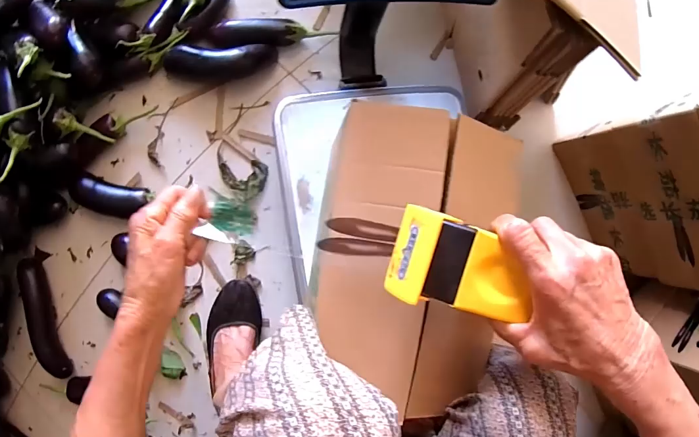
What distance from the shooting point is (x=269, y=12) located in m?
0.664

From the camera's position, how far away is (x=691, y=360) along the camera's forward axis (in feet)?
1.373

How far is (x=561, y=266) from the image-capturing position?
232 mm

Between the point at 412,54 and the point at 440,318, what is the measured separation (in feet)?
1.744

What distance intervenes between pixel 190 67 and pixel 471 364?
1.941 ft

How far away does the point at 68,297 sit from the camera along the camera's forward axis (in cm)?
59.4

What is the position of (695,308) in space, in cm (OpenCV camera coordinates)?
(61.1, 12.5, 50.3)

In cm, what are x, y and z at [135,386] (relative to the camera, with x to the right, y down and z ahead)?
(-18.9, 14.0, 29.4)

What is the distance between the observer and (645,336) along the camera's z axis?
0.218 meters

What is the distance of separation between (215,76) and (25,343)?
61.8 centimetres

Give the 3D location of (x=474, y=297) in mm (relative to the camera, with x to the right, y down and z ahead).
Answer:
(87, 52, 266)

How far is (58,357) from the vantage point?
1.818 feet

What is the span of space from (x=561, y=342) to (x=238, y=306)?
1.616 feet

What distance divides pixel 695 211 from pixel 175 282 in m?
0.682

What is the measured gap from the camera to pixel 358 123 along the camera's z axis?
36.8 cm

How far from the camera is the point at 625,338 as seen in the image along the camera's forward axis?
213 millimetres

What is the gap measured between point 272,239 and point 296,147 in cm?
16.2

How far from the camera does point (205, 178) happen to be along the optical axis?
0.624 metres
